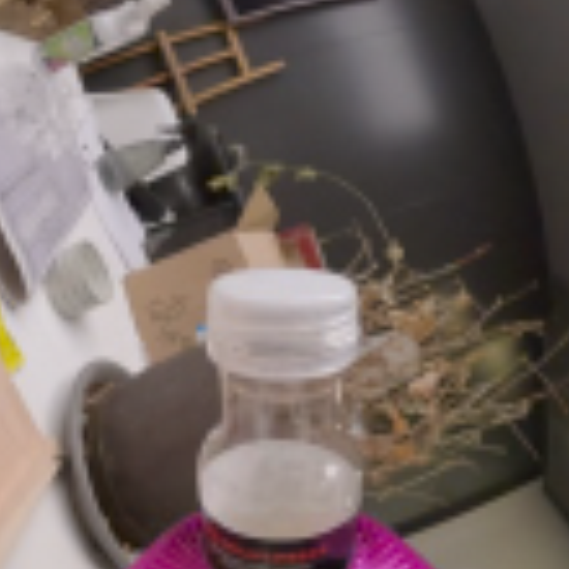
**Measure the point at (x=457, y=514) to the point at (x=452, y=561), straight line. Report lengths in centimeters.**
The actual distance between the point at (x=457, y=514) and the point at (x=452, y=561) is close to 49.0 centimeters.

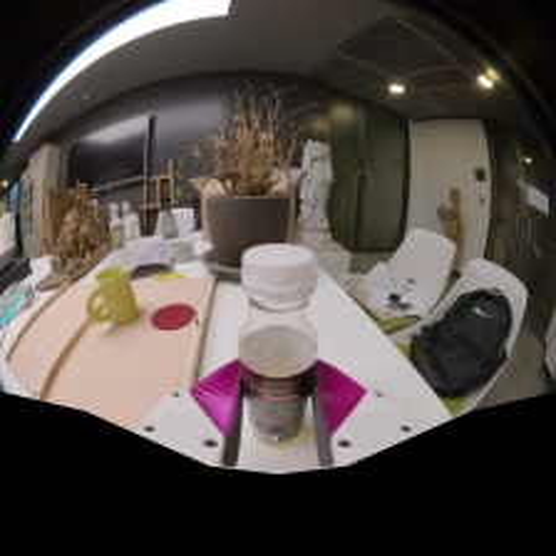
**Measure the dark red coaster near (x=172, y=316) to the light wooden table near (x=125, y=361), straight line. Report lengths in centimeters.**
The actual distance between the dark red coaster near (x=172, y=316) and the light wooden table near (x=125, y=361) is close to 13.7 centimeters.

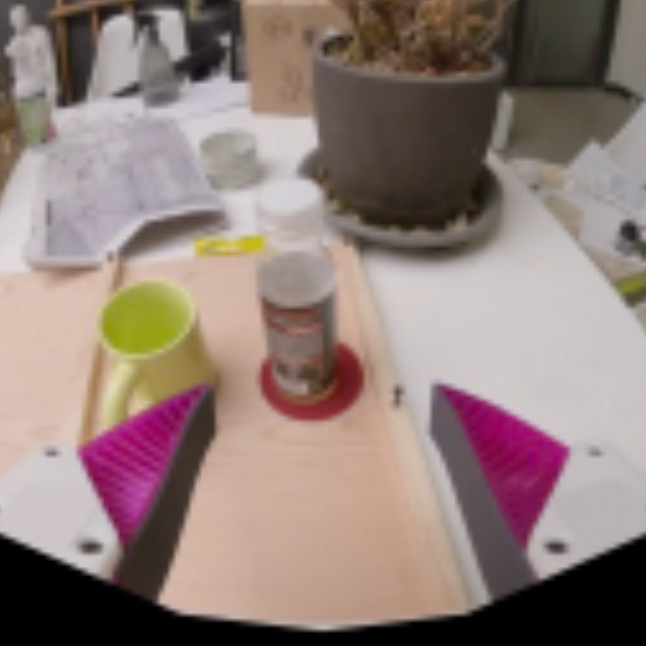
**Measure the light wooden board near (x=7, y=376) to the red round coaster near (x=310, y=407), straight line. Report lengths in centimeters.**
The actual distance between the light wooden board near (x=7, y=376) and the red round coaster near (x=310, y=407) is close to 30.9 centimeters.

